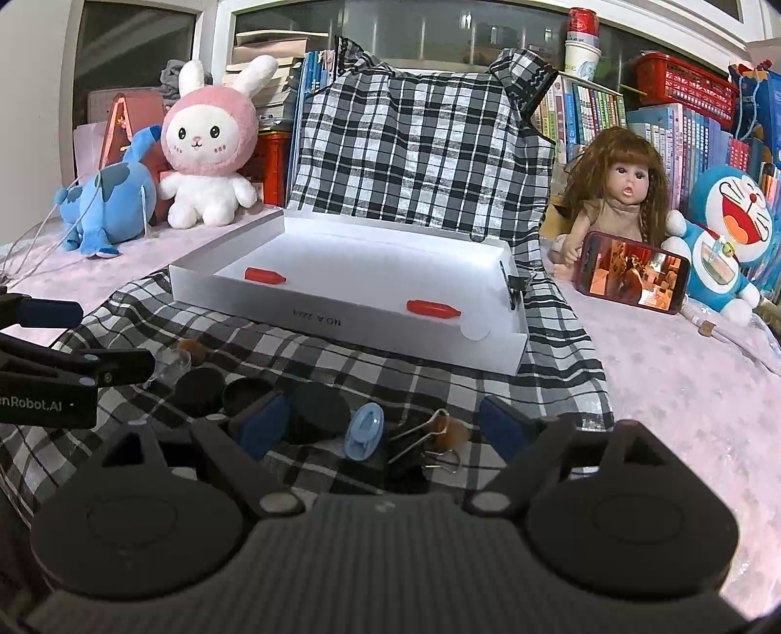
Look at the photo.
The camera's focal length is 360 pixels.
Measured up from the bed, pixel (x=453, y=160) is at 4.6 inches.
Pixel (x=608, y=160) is 6.6 inches above the bed.
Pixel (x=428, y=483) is 0.0 inches above the bed.
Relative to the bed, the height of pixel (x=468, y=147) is 5.5 inches.
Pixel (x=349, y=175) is 3.0 inches above the bed.
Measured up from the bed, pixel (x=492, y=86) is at 9.7 inches.
